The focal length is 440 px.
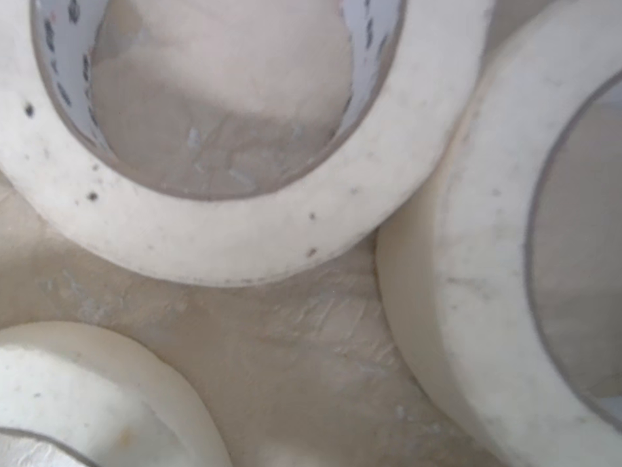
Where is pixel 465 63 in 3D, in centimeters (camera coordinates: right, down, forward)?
(3.0, -3.2, 10.6)

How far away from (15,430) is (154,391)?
0.109 ft

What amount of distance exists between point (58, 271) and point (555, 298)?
0.478 ft

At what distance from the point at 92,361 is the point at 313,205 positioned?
61mm

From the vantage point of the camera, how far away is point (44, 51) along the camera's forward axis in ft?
0.30

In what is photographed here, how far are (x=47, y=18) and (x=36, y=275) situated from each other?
0.222 ft

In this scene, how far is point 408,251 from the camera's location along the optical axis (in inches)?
4.42

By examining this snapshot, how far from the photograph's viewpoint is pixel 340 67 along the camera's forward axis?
13.9cm

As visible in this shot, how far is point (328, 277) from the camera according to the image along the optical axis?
13.6cm

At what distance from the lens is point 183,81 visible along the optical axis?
13.1cm

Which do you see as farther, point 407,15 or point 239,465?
point 239,465

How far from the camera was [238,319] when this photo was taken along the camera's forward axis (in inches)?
5.15

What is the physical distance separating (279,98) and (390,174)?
0.162 feet

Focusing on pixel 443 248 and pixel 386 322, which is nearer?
pixel 443 248

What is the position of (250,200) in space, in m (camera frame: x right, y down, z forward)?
(-0.014, -0.007, 0.097)

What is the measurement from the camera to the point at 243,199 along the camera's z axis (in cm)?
9.7

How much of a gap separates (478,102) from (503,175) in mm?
15

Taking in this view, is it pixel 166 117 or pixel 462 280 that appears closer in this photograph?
pixel 462 280

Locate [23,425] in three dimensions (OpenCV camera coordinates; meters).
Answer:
(-0.065, 0.041, 0.085)

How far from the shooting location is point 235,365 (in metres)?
0.13

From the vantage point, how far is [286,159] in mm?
135
